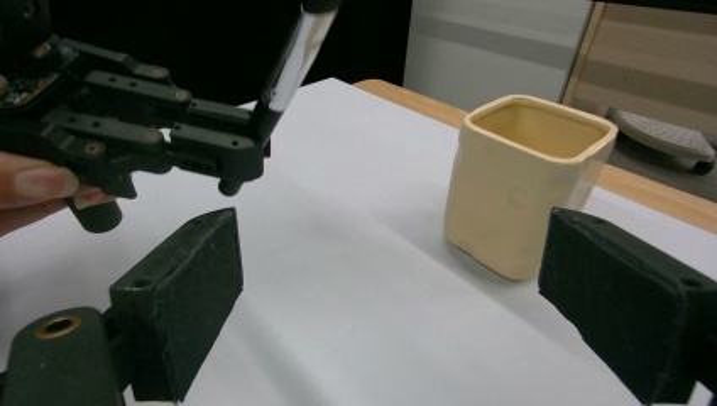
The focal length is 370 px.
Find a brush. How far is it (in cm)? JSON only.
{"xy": [291, 68], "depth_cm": 13.4}
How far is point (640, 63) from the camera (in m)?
1.147
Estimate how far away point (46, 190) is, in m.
0.149
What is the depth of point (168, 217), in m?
0.340
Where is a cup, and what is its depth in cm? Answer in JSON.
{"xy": [525, 181], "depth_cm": 22.4}
